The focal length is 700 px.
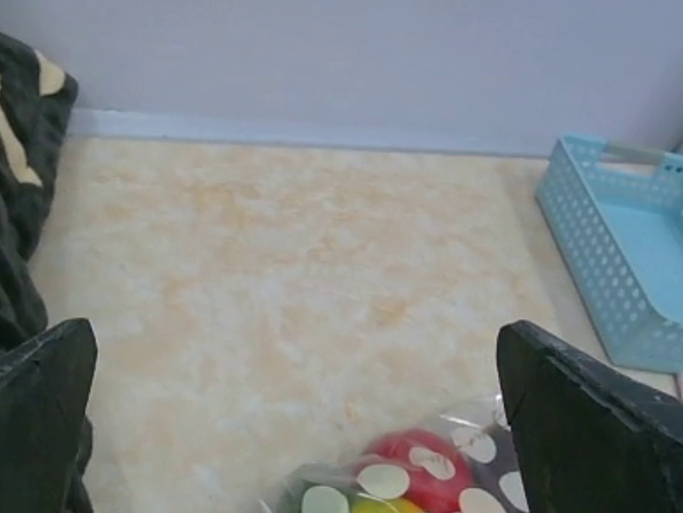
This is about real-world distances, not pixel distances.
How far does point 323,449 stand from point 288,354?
0.294 feet

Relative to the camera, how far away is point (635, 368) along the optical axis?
0.68m

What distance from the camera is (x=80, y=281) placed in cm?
55.8

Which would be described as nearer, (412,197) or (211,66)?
(211,66)

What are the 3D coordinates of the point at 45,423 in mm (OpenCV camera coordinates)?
(-52, 29, 118)

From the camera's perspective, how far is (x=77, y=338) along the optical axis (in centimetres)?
13.4

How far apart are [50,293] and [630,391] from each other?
1.689ft

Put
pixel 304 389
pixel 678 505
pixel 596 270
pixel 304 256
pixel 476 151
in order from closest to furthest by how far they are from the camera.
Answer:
1. pixel 678 505
2. pixel 304 389
3. pixel 304 256
4. pixel 596 270
5. pixel 476 151

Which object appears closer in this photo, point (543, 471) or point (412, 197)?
point (543, 471)

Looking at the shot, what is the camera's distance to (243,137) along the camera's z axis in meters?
0.78

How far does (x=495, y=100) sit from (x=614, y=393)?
832mm

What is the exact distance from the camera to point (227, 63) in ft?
2.42

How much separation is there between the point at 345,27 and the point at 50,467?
69.4cm

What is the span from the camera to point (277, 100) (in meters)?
0.79

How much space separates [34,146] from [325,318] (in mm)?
285

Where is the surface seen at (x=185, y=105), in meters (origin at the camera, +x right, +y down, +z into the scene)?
(-0.174, -0.167, 0.757)

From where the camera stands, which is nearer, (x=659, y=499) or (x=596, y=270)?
(x=659, y=499)

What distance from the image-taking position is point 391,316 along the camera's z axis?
0.64 meters

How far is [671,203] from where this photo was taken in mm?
890

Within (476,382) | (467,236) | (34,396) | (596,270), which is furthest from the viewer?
(467,236)

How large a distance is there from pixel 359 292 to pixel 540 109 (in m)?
0.43

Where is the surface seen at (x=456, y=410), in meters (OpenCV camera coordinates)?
(0.093, 0.126, 0.575)

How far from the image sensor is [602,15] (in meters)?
0.84
